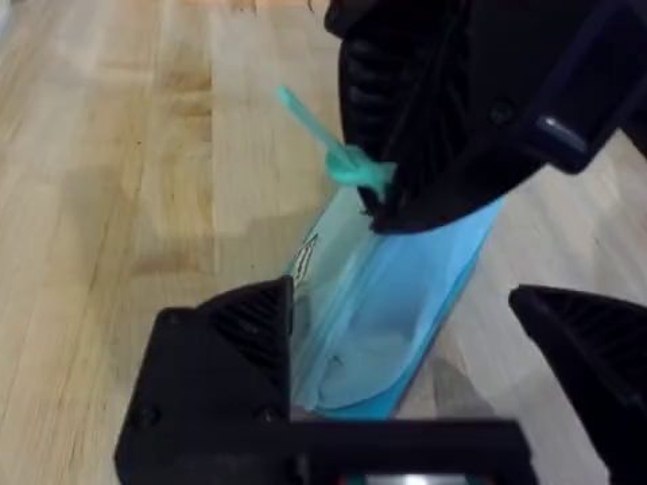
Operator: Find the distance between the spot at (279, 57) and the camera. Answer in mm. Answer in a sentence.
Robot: The spot at (279, 57) lies at roughly 450 mm from the camera.
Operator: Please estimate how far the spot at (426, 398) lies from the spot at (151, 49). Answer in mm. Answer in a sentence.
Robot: Between the spot at (426, 398) and the spot at (151, 49), the distance is 359 mm.
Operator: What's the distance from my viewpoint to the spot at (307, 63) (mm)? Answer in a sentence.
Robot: In this image, the depth of the spot at (307, 63) is roughly 452 mm.
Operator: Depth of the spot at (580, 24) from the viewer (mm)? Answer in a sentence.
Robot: Along the camera's viewing axis, the spot at (580, 24) is 100 mm out.
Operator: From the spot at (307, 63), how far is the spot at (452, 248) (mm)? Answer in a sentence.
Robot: The 3D distance between the spot at (307, 63) and the spot at (452, 248) comes to 289 mm.
